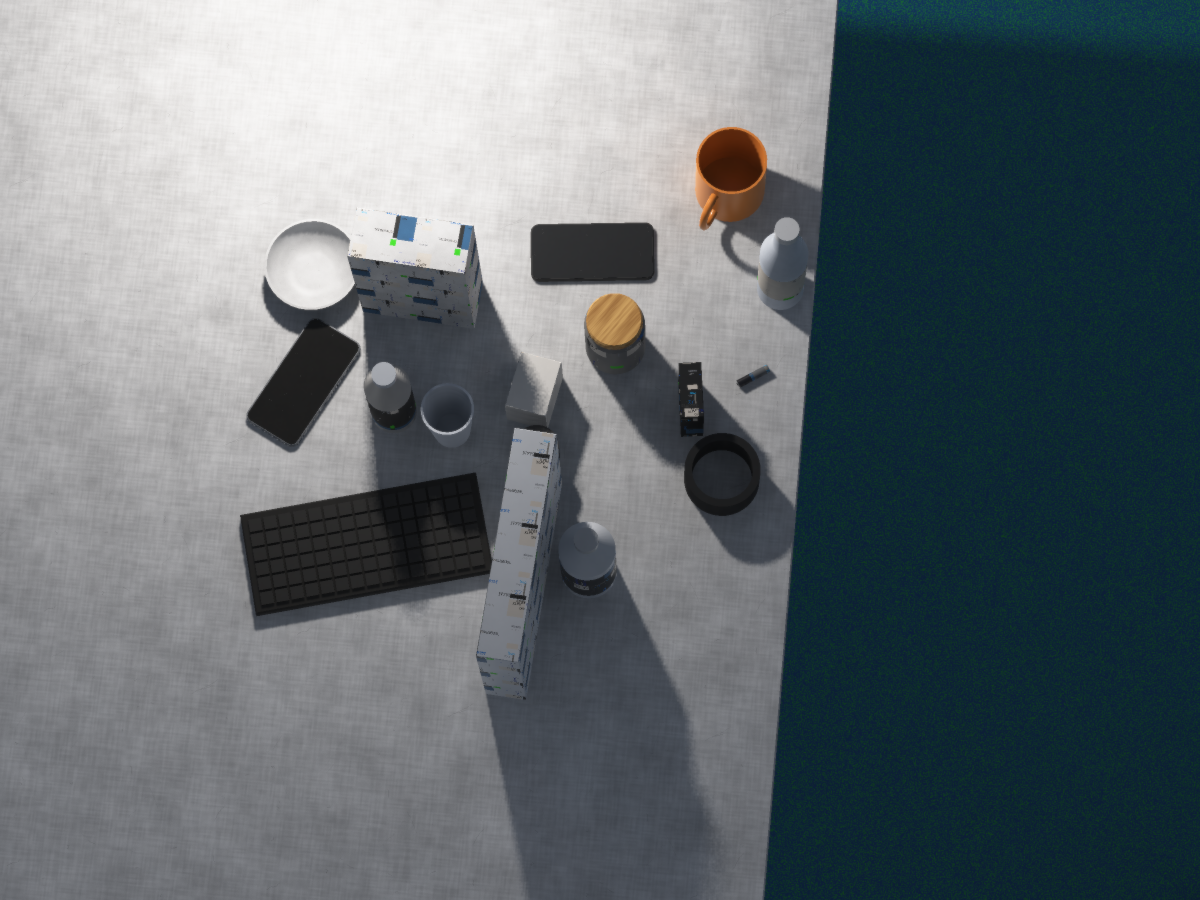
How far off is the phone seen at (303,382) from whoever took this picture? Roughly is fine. 422 cm
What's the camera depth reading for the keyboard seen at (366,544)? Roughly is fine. 416 cm
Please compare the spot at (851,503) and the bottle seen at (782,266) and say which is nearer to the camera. the bottle seen at (782,266)
